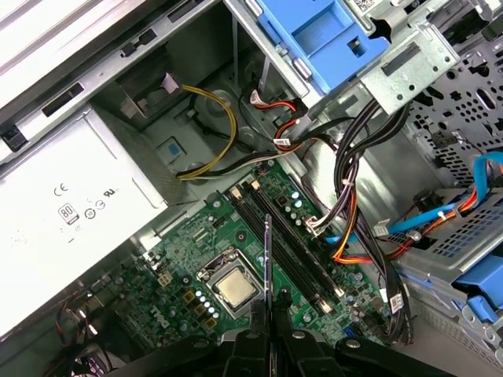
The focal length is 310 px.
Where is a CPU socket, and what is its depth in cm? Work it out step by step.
Location: (229, 275)
Edges: (216, 298), (251, 266)
Size in the image = √((251 - 216)² + (298 - 266)²) = 47 px
Real size ≈ 5.0 cm
Distance from the camera = focal length × real size / size in the image = 310 × 5.0 / 47 = 33.0 cm
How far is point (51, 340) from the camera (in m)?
0.240
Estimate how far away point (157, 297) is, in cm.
33.0
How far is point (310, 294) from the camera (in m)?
0.332
